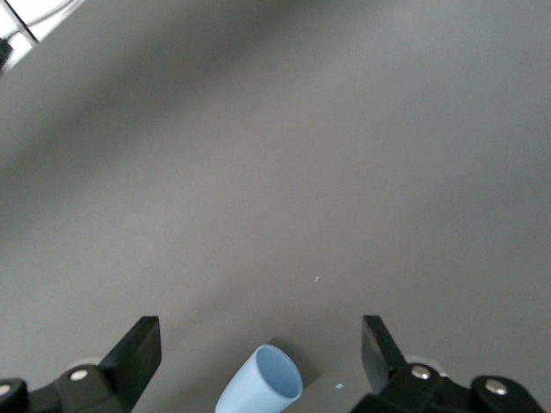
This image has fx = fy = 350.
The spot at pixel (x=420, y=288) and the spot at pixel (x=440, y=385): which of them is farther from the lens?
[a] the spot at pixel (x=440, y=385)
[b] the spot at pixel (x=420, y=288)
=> b
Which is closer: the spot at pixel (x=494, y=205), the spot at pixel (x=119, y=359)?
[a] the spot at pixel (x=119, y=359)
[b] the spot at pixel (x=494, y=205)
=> a
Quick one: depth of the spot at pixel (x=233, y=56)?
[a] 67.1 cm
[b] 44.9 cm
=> b
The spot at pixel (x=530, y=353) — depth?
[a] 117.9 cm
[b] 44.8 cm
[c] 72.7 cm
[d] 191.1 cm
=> b
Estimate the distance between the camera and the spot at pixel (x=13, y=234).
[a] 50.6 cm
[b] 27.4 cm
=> a
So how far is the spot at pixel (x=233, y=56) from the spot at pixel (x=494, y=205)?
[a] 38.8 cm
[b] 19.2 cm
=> a
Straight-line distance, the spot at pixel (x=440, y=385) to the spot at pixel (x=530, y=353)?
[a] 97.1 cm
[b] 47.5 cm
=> b
